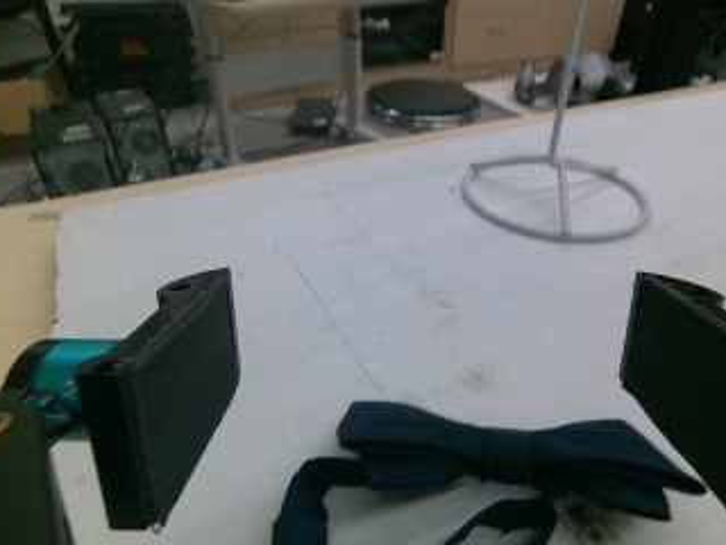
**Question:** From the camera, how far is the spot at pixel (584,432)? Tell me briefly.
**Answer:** Somewhere near 17.6 centimetres.

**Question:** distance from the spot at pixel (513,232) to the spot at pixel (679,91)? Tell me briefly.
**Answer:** 53.0 centimetres or so.

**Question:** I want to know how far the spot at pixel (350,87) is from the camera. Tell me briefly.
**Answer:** Approximately 203.7 centimetres.

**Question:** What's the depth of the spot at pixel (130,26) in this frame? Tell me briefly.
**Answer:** Depth: 233.9 centimetres.

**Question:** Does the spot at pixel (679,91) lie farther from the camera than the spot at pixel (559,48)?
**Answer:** Nope.

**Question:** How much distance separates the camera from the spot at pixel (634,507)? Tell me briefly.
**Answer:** It's 15.5 centimetres away.

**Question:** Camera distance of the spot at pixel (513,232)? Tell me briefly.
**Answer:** Approximately 33.2 centimetres.

